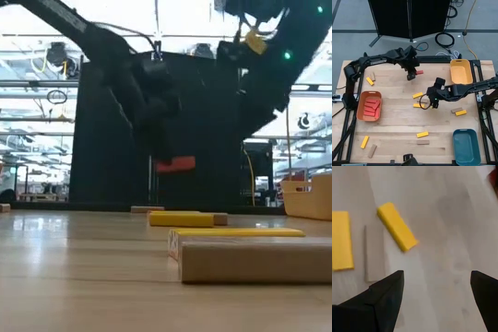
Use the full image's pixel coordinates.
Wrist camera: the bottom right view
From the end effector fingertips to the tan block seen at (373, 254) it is 12.0 cm.
